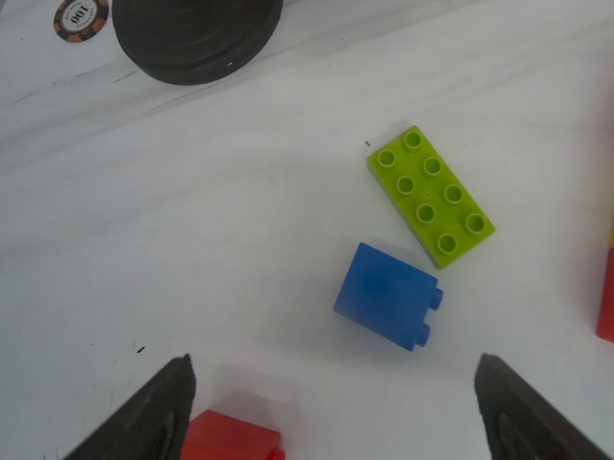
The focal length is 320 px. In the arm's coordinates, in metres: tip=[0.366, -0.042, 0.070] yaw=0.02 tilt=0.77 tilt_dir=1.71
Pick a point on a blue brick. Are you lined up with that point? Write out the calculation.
Blue brick: at (386, 297)
Where the gripper would land if lowered vertically: (351, 346)
Error right in the picture ~ 0.017 m
Error up in the picture ~ 0.021 m
Picture right, in the arm's axes = (cos(yaw), sin(yaw)) = (cos(0.02), sin(0.02)) = (1.000, 0.020)
Picture up, in the arm's axes = (-sin(yaw), cos(yaw)) = (-0.020, 1.000)
Move = error right * picture right + error up * picture up = 0.017 * (1.000, 0.020) + 0.021 * (-0.020, 1.000) = (0.017, 0.021) m
New position = tip + move = (0.366, -0.042) + (0.017, 0.021) = (0.383, -0.021) m
Length of the move = sqrt(0.017**2 + 0.021**2) = 0.027 m
Lined up (within 0.02 m)? 0.027 >= 0.02, so no
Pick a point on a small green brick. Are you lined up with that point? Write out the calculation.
Small green brick: at (447, 221)
Where the gripper would land if lowered vertically: (351, 346)
Error right in the picture ~ 0.048 m
Error up in the picture ~ 0.053 m
Picture right, in the arm's axes = (cos(yaw), sin(yaw)) = (cos(0.02), sin(0.02)) = (1.000, 0.020)
Picture up, in the arm's axes = (-sin(yaw), cos(yaw)) = (-0.020, 1.000)
Move = error right * picture right + error up * picture up = 0.048 * (1.000, 0.020) + 0.053 * (-0.020, 1.000) = (0.047, 0.054) m
New position = tip + move = (0.366, -0.042) + (0.047, 0.054) = (0.413, 0.012) m
Length of the move = sqrt(0.047**2 + 0.054**2) = 0.072 m
Lined up (within 0.02 m)? 0.072 >= 0.02, so no
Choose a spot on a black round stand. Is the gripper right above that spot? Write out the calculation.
Black round stand: at (194, 29)
Where the gripper would land if lowered vertically: (351, 346)
Error right in the picture ~ -0.090 m
Error up in the picture ~ 0.165 m
Picture right, in the arm's axes = (cos(yaw), sin(yaw)) = (cos(0.02), sin(0.02)) = (1.000, 0.020)
Picture up, in the arm's axes = (-sin(yaw), cos(yaw)) = (-0.020, 1.000)
Move = error right * picture right + error up * picture up = -0.090 * (1.000, 0.020) + 0.165 * (-0.020, 1.000) = (-0.093, 0.163) m
New position = tip + move = (0.366, -0.042) + (-0.093, 0.163) = (0.273, 0.121) m
Length of the move = sqrt((-0.093)**2 + 0.163**2) = 0.188 m
Lined up (within 0.02 m)? 0.188 >= 0.02, so no
